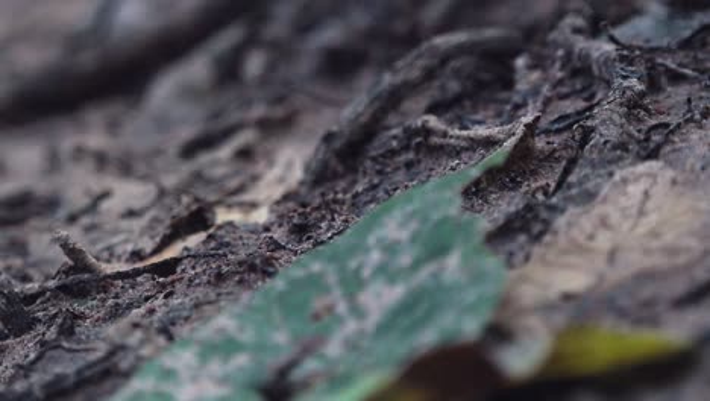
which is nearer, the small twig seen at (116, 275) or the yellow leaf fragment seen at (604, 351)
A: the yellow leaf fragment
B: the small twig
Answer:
A
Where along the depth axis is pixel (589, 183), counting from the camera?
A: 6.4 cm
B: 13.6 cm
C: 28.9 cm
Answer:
C
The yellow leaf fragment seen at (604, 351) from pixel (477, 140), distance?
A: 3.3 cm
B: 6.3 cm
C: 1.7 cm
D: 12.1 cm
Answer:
D
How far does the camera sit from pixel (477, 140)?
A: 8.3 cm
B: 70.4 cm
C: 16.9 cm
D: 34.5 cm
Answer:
D
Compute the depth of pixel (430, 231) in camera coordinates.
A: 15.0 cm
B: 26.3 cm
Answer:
B
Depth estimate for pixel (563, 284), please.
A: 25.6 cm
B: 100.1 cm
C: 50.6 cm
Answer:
A
